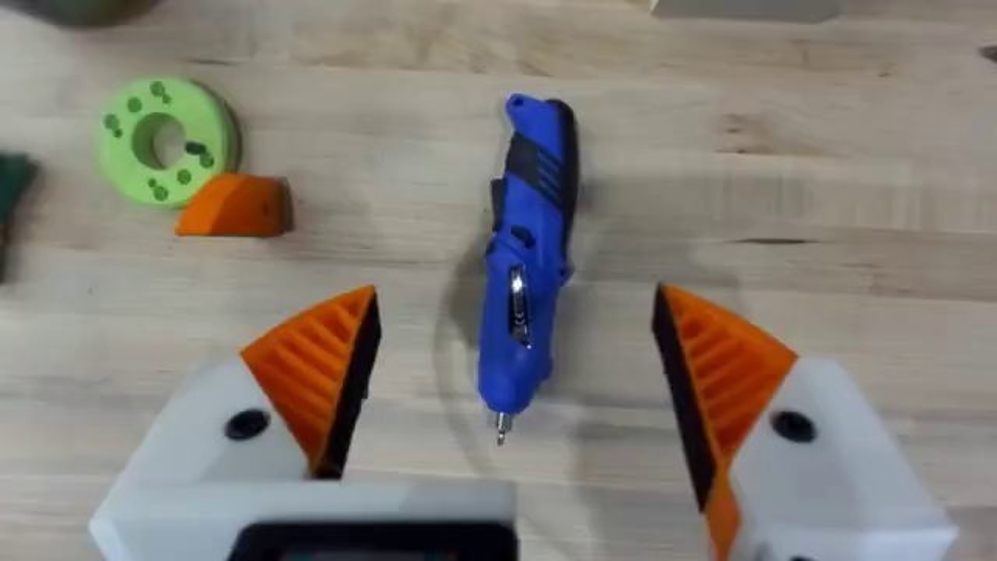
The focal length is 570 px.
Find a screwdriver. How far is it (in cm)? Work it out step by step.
Location: (522, 265)
Opposite edges: (515, 413), (541, 101)
Size in pixels = √((541 - 515)² + (413 - 101)²) = 313 px
True size ≈ 19.7 cm
Depth = focal length · true size / size in pixels = 570 · 19.7 / 313 = 35.9 cm
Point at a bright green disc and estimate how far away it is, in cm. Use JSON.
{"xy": [164, 141], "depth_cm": 39.6}
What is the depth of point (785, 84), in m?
0.382
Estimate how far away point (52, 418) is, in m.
0.413
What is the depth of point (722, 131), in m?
0.385
